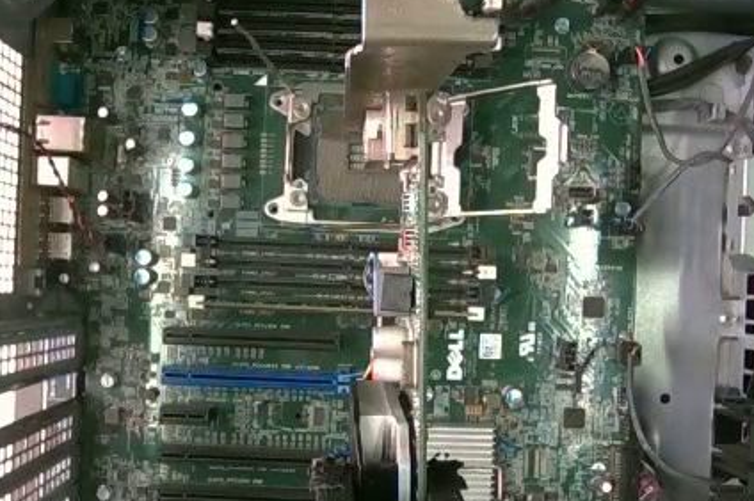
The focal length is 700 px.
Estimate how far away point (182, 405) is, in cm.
35.5
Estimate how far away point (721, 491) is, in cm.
31.2
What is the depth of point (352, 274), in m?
0.360
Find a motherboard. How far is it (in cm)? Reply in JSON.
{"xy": [242, 251], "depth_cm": 35.9}
